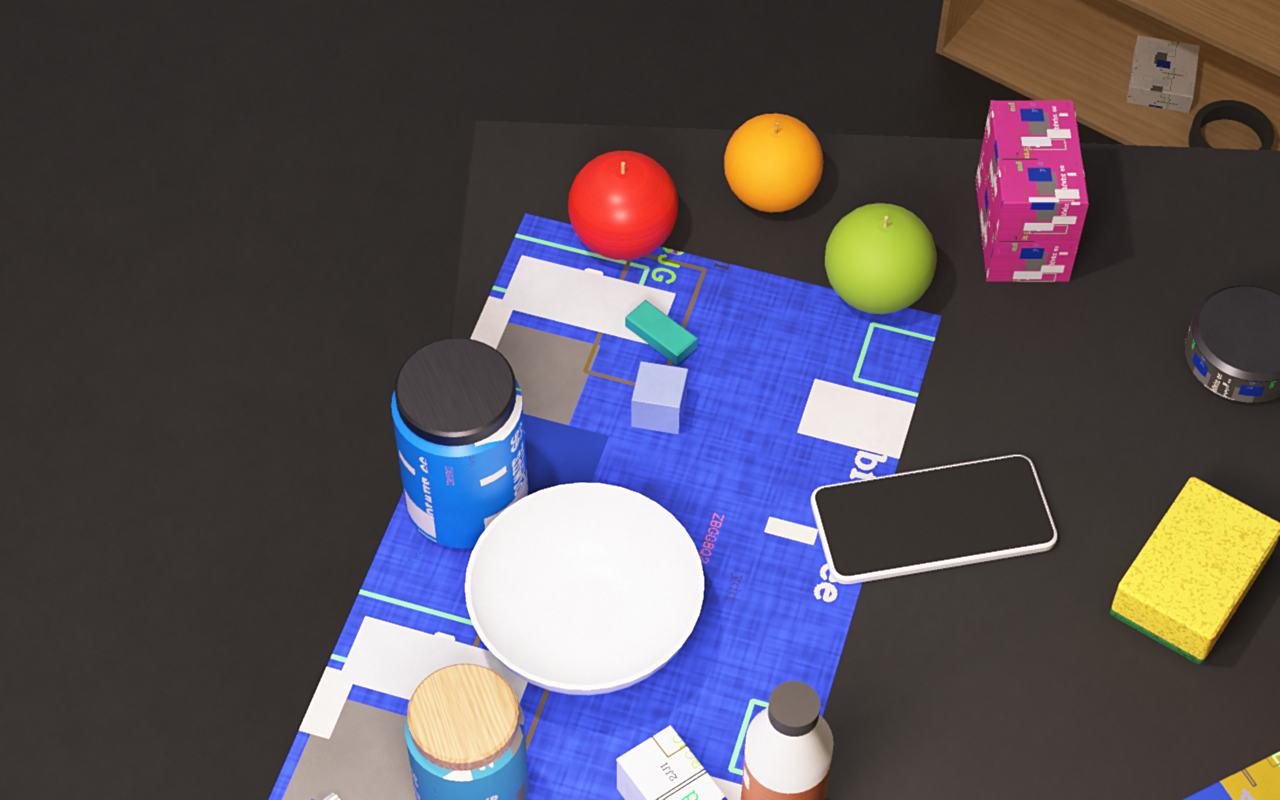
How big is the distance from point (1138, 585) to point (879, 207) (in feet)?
1.10

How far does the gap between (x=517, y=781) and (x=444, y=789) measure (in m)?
0.05

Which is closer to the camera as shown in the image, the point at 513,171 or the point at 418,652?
the point at 418,652

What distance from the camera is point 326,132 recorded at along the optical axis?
2.76 metres

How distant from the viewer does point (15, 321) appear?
2.60 metres

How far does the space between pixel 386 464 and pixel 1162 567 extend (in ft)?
3.69

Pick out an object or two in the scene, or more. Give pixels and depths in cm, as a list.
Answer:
- bowl [584,588]: 158.1 cm
- jar [466,737]: 140.0 cm

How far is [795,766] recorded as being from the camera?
1.38 metres

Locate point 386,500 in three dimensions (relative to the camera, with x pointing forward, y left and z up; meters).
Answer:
(2.467, 0.266, -0.106)

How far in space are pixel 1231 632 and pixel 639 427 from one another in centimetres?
42.8

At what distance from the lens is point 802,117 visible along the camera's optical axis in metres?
2.77

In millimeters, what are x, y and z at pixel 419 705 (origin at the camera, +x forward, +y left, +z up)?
(1412, 133, -184)

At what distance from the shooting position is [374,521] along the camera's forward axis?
2.45 meters

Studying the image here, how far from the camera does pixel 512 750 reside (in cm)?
141.6

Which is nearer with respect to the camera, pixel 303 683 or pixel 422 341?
pixel 303 683

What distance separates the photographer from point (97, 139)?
2.75m

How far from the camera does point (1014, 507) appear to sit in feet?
5.29

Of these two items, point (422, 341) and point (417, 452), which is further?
point (422, 341)
